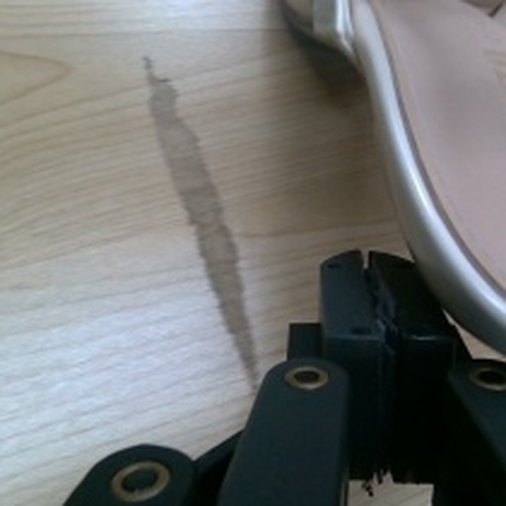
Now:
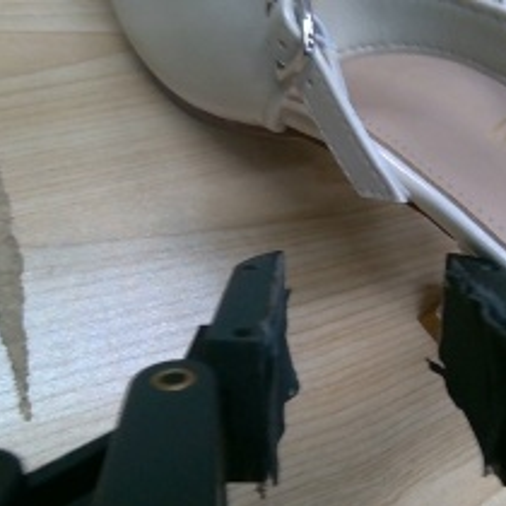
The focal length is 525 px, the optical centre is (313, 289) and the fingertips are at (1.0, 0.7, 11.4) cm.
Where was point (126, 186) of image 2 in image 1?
[319, 176]
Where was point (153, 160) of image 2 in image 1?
[339, 150]
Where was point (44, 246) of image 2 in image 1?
[254, 236]
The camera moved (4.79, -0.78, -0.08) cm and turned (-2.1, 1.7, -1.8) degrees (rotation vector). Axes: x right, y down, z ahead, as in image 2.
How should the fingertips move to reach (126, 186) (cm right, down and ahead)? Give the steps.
Match in image 1: (319, 176)
Lens distortion: small
With the camera's turn undone = (319, 176) rotated by (2.1, -1.7, 1.8) degrees = (307, 156)
Shift in x = 307 - 126 = 181 px
Pixels from centre = 307 - 313 = -6 px
Depth = (focal length * move right - pixels from centre * move ahead) / shift = (525 * 4.79 - (-6) * (-0.08)) / 181 = (2514.75 - 0.48) / 181 = 2514.27 / 181 = 13.9 cm
Right of the camera = (x - centre x) * depth / focal length = (126 - 313) * 13.9 / 525 = -5.0 cm
Down from the camera = (y - centre y) * depth / focal length = (186 - 289) * 13.9 / 525 = -2.7 cm
Offset = (right, down, depth) - fingertips = (-5.0, -2.7, 13.9) - (1.0, 0.7, 11.4) = (-6.0, -3.4, 2.5) cm
Between the fingers? no
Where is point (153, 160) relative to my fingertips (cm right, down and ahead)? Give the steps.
Match in image 1: (339, 150)
Lens distortion: small
With the camera's turn undone = (339, 150) rotated by (2.1, -1.7, 1.8) degrees = (328, 130)
Shift in x = 328 - 153 = 175 px
Pixels from centre = 328 - 313 = 15 px
Depth = (focal length * move right - pixels from centre * move ahead) / shift = (525 * 4.79 - 15 * (-0.08)) / 175 = (2514.75 - (-1.2)) / 175 = 2515.95 / 175 = 14.4 cm
Right of the camera = (x - centre x) * depth / focal length = (153 - 313) * 14.4 / 525 = -4.4 cm
Down from the camera = (y - centre y) * depth / focal length = (160 - 289) * 14.4 / 525 = -3.5 cm
Offset = (right, down, depth) - fingertips = (-4.4, -3.5, 14.4) - (1.0, 0.7, 11.4) = (-5.4, -4.2, 3.0) cm
Between the fingers? no
